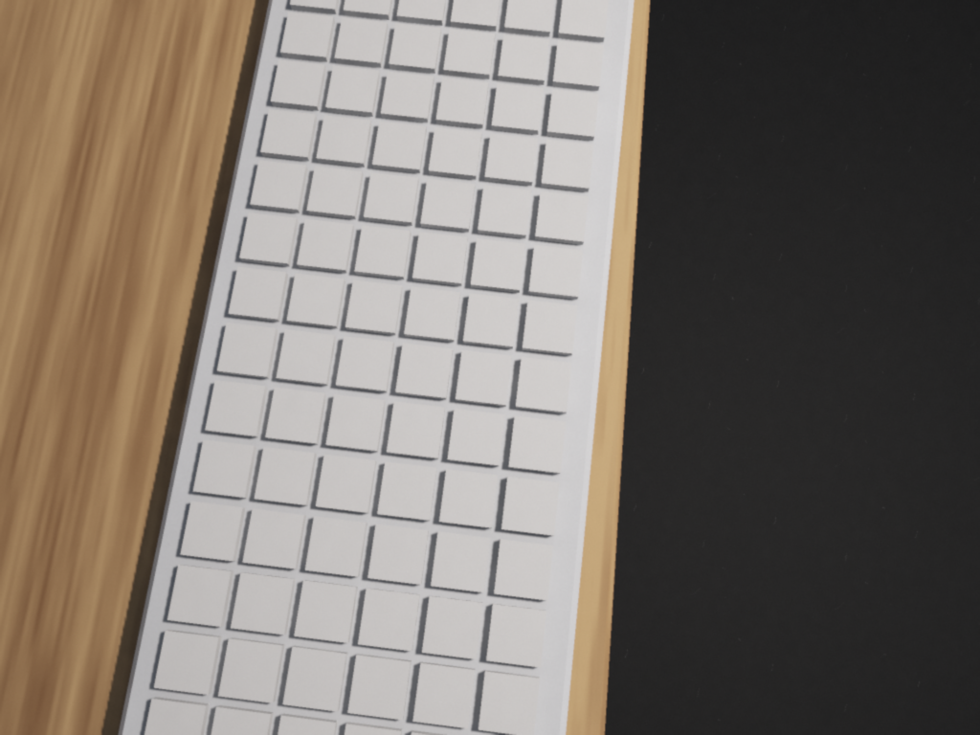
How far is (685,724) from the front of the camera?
1.02m

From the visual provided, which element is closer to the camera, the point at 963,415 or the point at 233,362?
the point at 233,362

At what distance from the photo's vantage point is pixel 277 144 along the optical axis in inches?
10.89

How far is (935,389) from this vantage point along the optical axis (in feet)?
3.66

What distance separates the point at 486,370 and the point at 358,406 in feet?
0.14

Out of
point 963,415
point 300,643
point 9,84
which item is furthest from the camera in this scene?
point 963,415

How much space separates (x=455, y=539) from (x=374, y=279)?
0.288 ft

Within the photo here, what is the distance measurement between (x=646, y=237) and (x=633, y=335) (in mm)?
145

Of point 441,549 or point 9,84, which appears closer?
point 441,549

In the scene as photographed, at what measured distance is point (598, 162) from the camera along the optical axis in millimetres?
278

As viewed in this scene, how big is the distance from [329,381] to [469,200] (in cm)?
7.5

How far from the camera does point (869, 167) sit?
1.19 metres

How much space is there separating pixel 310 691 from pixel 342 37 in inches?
8.43

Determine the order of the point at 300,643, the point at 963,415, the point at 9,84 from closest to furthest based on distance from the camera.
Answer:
the point at 300,643, the point at 9,84, the point at 963,415

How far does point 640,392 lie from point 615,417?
85.7cm

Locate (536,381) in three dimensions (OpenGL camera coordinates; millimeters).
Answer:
(15, -4, -258)

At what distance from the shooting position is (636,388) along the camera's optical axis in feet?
3.66

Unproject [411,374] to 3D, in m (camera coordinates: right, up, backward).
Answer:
(-0.025, -0.002, -0.259)

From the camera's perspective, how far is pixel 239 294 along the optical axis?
26.5 centimetres

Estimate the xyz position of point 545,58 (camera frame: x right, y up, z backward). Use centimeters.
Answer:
(1.9, 10.7, -28.4)

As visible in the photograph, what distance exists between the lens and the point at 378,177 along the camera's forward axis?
274 mm

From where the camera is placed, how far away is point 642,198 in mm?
1177

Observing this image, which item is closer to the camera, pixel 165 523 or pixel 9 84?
pixel 165 523
